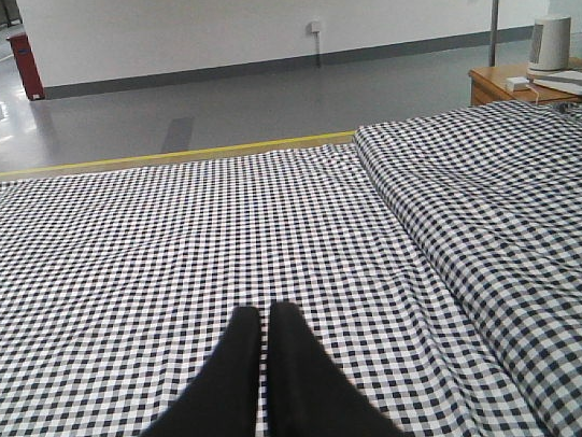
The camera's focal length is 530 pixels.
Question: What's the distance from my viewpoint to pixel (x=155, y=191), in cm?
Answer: Approximately 136.2 centimeters.

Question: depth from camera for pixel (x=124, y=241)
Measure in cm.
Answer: Approximately 113.2 centimeters.

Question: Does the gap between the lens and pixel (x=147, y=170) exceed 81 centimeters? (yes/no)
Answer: Yes.

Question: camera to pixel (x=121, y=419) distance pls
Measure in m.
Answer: Approximately 0.696 meters.

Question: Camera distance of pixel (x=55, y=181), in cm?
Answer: Approximately 150.5 centimeters.

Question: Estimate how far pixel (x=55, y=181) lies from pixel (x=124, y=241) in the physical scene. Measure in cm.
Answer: Approximately 51.6 centimeters.

